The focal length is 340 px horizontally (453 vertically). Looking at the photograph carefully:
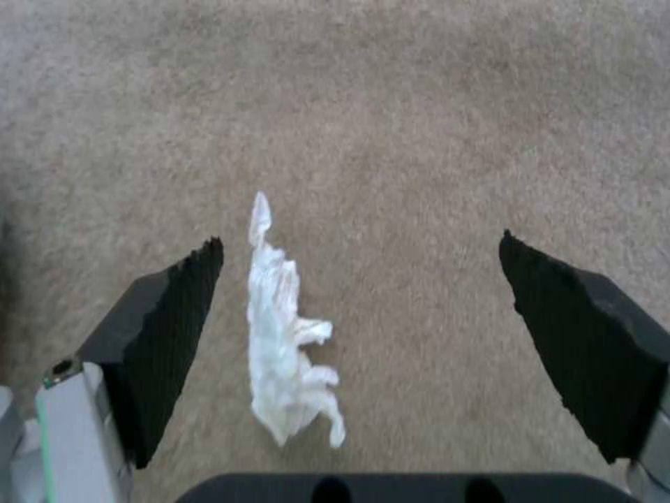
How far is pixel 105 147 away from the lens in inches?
10.53

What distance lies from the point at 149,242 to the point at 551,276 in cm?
23.3

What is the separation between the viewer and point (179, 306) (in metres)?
0.097

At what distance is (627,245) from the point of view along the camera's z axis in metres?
0.225

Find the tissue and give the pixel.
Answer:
(286, 335)

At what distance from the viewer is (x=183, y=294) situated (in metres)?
0.100

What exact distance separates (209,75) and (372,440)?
0.855 ft

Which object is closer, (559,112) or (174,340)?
(174,340)

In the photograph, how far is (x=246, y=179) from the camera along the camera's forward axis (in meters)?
0.252

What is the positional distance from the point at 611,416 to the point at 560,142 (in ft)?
0.743

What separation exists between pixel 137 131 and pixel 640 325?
314 mm

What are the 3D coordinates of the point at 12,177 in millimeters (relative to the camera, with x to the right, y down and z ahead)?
(-246, -42, 258)

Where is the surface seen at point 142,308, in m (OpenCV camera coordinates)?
(-0.049, 0.011, 0.085)

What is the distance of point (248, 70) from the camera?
29.9 cm

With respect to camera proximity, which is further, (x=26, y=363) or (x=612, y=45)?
(x=612, y=45)

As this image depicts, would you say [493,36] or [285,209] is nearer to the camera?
[285,209]

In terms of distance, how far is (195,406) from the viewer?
0.636 feet

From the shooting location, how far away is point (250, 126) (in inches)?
10.73
